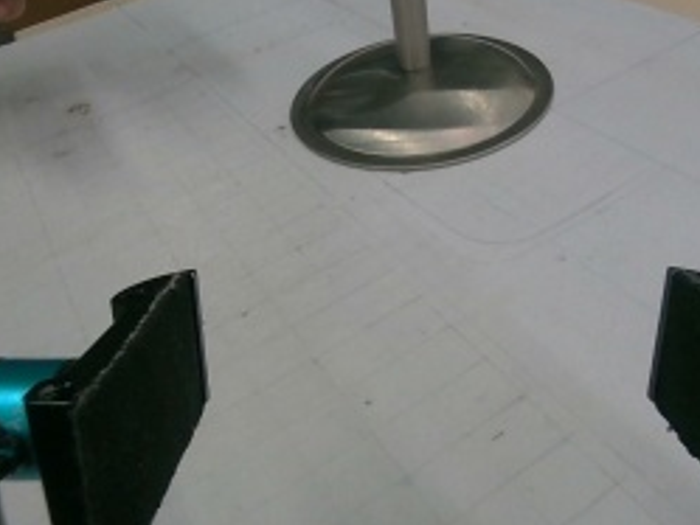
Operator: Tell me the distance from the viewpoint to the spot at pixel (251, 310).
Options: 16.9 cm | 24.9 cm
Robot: 24.9 cm
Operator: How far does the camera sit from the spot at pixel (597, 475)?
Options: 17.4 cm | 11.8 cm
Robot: 17.4 cm
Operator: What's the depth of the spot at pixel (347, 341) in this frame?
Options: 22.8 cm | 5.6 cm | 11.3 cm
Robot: 22.8 cm
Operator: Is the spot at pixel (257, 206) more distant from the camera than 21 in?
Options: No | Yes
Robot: No
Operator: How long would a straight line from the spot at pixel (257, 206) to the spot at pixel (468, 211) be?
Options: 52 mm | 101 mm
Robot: 101 mm
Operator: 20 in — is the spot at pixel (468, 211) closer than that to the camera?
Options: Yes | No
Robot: Yes
